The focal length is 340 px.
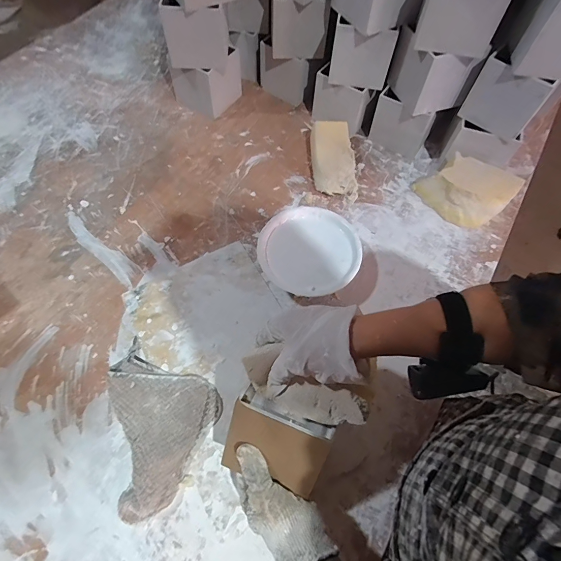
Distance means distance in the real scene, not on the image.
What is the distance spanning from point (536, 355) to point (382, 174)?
531 millimetres

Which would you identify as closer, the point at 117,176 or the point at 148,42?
the point at 117,176

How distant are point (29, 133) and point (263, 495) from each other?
2.855 feet

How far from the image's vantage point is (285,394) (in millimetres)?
374

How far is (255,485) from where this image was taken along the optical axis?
0.373 metres

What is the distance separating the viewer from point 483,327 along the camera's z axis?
11.85 inches

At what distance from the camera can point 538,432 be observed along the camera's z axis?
216 millimetres

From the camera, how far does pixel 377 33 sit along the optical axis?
61.1 centimetres

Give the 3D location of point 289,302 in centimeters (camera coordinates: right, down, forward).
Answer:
(1.5, 3.8, 59.5)

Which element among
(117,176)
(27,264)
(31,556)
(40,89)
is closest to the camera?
(31,556)

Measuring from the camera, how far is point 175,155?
74.4 cm

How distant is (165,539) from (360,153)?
0.769m

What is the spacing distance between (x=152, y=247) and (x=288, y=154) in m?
0.356

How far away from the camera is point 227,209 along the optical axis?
68.5 cm

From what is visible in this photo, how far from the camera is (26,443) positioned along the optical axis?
1.604 feet

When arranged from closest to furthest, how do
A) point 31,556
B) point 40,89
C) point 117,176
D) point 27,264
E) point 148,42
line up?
point 31,556 → point 27,264 → point 117,176 → point 40,89 → point 148,42

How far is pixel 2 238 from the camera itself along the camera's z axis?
64.2cm

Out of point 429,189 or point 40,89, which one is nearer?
point 429,189

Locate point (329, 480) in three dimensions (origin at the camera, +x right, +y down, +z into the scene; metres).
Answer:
(0.067, 0.278, 0.474)

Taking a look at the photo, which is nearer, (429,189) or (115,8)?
(429,189)

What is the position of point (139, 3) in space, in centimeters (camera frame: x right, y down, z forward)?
(-41.7, -81.9, 101.1)

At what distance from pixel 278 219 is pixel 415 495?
0.448m

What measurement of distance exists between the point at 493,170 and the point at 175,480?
73.5 cm
